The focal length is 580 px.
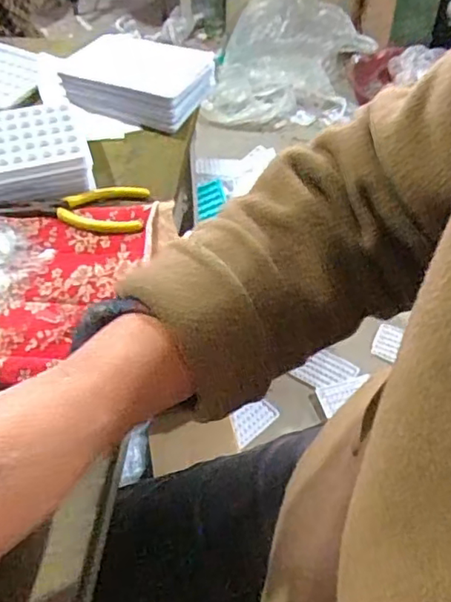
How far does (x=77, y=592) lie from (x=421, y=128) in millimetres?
291

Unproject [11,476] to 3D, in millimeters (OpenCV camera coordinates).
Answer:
(-76, 62, 210)

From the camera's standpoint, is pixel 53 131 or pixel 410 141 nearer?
pixel 410 141

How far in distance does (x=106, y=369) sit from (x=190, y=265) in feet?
0.203

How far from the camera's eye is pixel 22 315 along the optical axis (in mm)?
397

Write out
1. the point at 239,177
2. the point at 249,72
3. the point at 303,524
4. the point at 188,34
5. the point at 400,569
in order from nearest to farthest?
the point at 400,569 < the point at 303,524 < the point at 239,177 < the point at 249,72 < the point at 188,34

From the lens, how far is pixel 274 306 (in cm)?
27.5

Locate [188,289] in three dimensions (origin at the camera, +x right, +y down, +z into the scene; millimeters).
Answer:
(-16, -5, 260)

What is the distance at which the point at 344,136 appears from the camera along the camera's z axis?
306mm

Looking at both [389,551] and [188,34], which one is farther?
[188,34]

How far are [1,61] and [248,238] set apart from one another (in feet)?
1.546

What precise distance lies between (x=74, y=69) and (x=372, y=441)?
21.35 inches

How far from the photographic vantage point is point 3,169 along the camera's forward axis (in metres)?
0.467

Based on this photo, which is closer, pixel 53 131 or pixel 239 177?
pixel 53 131

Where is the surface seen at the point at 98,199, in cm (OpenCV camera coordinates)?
(-10.5, -8.4, 48.7)

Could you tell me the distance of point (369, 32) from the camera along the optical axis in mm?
1757

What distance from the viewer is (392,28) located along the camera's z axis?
1.749 metres

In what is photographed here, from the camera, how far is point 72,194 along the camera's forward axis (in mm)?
481

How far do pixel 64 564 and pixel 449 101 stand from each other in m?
0.297

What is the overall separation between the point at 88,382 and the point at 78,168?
287 millimetres

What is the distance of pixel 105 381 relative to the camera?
23.2cm

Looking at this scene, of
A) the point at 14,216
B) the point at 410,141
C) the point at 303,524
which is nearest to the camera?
the point at 410,141

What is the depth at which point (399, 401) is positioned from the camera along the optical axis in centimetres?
20.7
